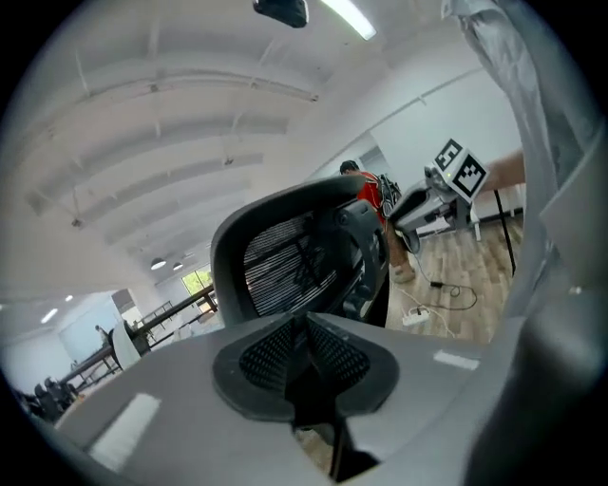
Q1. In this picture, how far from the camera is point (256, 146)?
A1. approximately 3.32 metres

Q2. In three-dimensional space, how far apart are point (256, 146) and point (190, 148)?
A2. approximately 1.67 metres

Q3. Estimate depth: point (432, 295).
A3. approximately 1.05 metres

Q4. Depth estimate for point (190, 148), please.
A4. approximately 2.26 metres

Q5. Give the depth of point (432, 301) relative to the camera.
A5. approximately 1.00 metres

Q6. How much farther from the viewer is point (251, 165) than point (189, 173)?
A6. approximately 1.15 metres

